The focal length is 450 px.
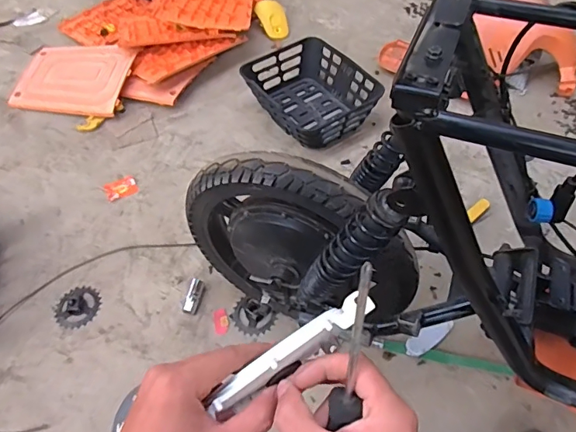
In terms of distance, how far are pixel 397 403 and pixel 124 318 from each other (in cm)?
75.0

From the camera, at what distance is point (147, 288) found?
956 millimetres

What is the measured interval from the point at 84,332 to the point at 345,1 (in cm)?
133.4

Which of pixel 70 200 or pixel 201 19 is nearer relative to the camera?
pixel 70 200

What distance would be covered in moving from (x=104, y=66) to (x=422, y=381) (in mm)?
1163

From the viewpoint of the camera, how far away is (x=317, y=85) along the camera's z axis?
1.282m

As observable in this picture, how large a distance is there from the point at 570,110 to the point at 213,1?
112.1cm

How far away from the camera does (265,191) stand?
2.005ft

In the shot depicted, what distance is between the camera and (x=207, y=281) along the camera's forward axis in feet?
3.144

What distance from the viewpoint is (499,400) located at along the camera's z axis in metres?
0.794

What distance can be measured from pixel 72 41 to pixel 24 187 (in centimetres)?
60.1

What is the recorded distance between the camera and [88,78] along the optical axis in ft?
4.221

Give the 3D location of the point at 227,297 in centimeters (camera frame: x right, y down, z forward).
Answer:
(-12.2, 16.2, 93.2)

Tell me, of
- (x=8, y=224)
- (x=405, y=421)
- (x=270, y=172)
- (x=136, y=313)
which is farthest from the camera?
(x=8, y=224)

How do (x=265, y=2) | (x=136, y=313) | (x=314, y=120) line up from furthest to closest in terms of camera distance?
(x=265, y=2)
(x=314, y=120)
(x=136, y=313)

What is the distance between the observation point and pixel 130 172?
114.1cm

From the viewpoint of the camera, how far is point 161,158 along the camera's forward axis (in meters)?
1.161

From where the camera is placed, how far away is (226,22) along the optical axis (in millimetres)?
1311

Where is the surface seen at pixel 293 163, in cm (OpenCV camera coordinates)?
(0.8, -7.0, 59.2)

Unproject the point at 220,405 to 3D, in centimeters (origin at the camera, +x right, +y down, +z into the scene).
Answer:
(-4.4, 12.4, 30.9)

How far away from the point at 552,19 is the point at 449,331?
59.2 centimetres

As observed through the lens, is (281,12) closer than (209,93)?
No

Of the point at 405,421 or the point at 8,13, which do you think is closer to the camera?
the point at 405,421
